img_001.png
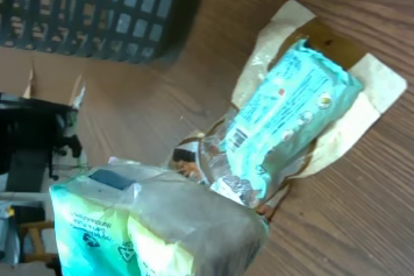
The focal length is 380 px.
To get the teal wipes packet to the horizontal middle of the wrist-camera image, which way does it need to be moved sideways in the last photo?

left

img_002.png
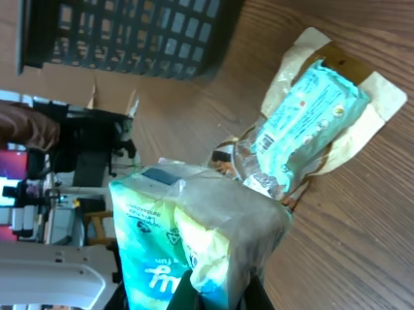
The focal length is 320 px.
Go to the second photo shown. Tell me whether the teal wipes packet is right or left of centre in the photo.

right

